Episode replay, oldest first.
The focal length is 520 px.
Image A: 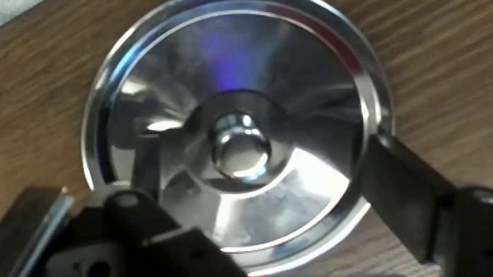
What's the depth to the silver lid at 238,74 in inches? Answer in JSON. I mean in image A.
{"estimate_in": 6.4}
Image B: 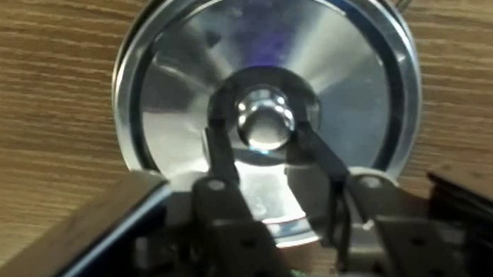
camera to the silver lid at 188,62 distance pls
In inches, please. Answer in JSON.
{"estimate_in": 6.7}
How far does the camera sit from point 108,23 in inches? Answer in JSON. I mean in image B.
{"estimate_in": 8.0}
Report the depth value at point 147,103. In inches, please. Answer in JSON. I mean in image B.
{"estimate_in": 7.0}
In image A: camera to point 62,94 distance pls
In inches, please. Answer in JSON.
{"estimate_in": 6.4}
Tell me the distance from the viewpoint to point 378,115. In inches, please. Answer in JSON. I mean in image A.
{"estimate_in": 6.8}
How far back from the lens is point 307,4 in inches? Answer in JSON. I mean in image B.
{"estimate_in": 6.5}
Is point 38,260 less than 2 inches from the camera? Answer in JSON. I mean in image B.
{"estimate": false}
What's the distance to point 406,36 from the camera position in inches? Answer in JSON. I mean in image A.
{"estimate_in": 6.8}
